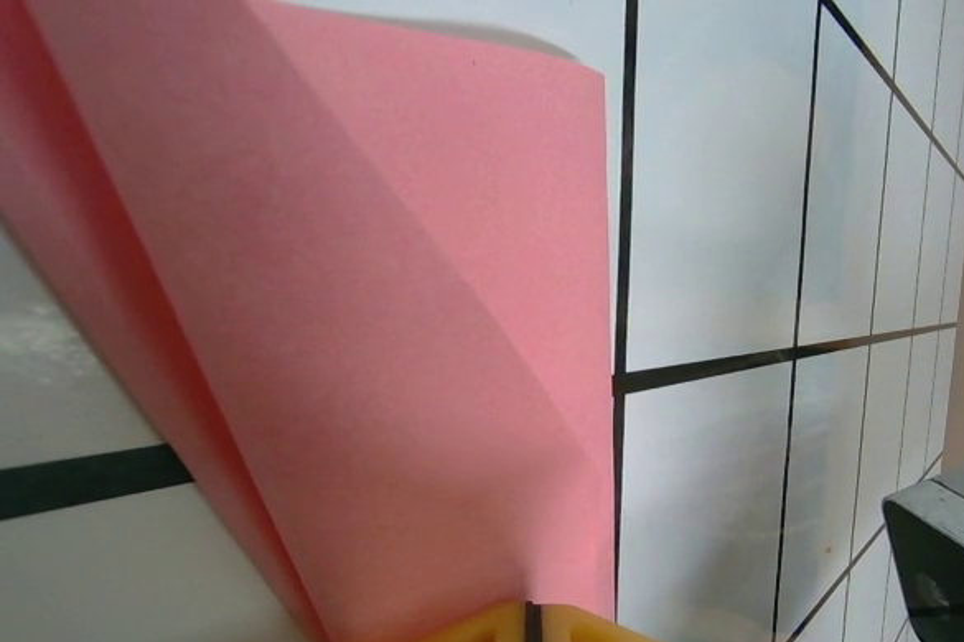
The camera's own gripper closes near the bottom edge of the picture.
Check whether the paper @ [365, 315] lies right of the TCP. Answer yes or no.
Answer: no
